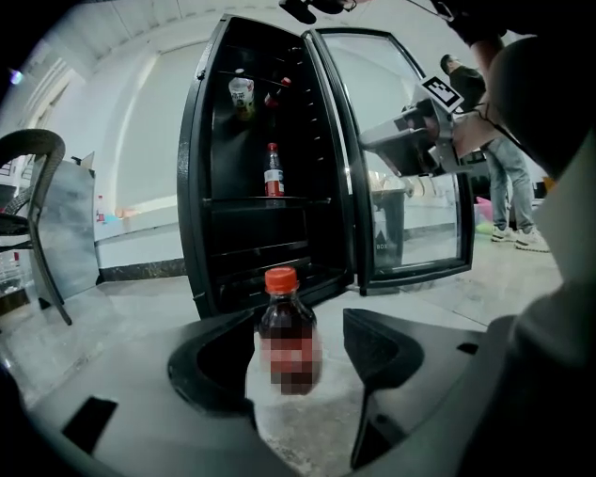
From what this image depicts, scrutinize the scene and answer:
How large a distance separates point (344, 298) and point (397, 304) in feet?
0.436

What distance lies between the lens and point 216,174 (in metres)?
0.466

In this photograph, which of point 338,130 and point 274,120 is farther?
point 274,120

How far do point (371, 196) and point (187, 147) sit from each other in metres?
0.388

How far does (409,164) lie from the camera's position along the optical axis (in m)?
0.185

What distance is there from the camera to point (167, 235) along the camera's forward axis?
67.0 centimetres

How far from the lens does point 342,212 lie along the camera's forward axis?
1.188ft

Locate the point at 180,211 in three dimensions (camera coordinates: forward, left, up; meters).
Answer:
(0.176, 0.176, 0.041)

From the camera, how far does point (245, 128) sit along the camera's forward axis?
0.502 m

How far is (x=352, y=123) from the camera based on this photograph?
28.7cm

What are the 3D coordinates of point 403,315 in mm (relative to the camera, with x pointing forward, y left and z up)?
(236, -224, -164)

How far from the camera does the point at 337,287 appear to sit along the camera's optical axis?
1.182 feet

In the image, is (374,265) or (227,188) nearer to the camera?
(374,265)

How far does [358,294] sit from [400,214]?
0.981 ft

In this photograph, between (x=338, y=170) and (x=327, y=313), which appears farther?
(x=338, y=170)

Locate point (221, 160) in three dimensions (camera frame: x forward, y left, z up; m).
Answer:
(0.470, 0.297, 0.303)

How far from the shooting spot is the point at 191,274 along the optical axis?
18.4 centimetres

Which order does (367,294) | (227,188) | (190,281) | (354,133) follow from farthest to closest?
(227,188), (367,294), (354,133), (190,281)

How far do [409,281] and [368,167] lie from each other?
31.4 centimetres

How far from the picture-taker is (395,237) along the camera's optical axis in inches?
16.66

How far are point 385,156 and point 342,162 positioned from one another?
0.176 metres

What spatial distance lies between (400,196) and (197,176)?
1.799 ft

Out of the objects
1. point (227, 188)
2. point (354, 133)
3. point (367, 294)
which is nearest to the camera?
point (354, 133)
